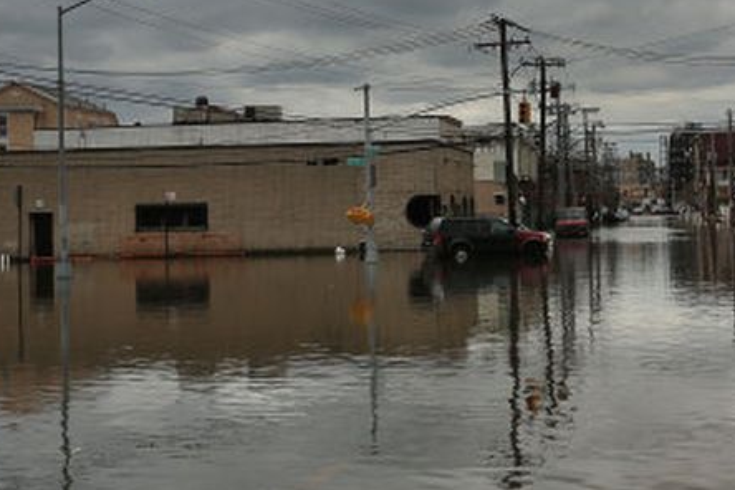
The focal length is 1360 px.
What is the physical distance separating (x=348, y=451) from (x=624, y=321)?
12067mm

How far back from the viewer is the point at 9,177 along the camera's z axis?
6888 cm

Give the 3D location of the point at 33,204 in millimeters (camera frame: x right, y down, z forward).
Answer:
(-16118, -2064, 68574)

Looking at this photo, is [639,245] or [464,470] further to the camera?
[639,245]

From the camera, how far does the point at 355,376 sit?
1621 cm

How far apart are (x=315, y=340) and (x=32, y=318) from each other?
30.8 feet

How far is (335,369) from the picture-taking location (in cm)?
1693

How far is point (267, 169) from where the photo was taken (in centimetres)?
6668

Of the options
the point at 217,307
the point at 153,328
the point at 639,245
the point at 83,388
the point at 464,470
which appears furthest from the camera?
the point at 639,245

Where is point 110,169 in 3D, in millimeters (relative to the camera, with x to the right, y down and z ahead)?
(-12488, -3750, 68250)

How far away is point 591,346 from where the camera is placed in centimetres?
1882

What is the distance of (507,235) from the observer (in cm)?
5077

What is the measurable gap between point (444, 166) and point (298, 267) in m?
20.7

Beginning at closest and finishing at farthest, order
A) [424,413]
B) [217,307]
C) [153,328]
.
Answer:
[424,413] < [153,328] < [217,307]

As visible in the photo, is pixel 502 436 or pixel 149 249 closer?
pixel 502 436

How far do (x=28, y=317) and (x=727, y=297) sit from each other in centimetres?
1432

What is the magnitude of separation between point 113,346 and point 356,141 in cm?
4779

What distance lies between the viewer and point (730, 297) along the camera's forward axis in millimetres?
27603

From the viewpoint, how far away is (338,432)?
40.3 feet

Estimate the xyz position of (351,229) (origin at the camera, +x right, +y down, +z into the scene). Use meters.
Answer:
(-0.73, -0.78, 66.22)

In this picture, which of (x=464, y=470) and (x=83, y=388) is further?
(x=83, y=388)

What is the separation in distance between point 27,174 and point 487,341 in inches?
2062

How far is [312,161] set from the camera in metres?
66.1
